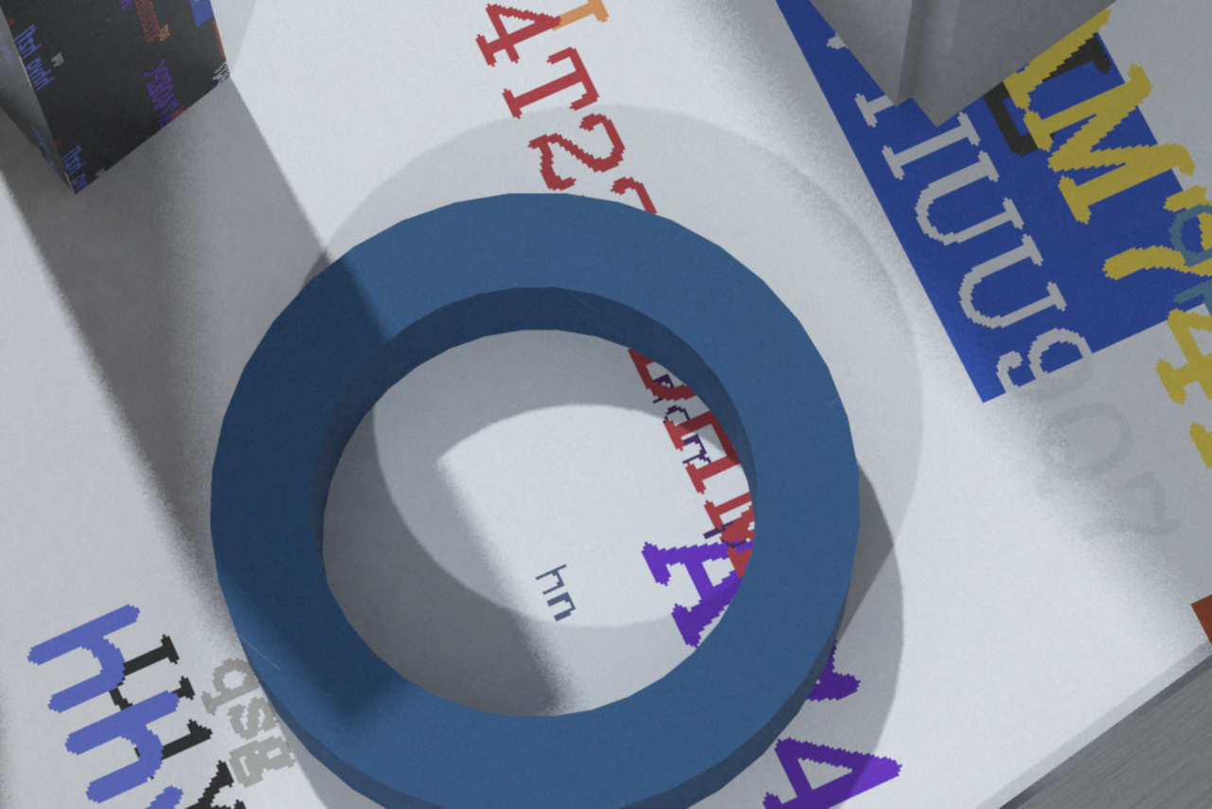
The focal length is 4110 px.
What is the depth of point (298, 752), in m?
0.711
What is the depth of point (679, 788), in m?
0.687
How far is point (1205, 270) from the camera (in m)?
0.735
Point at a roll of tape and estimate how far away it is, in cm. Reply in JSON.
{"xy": [458, 301], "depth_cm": 71.0}
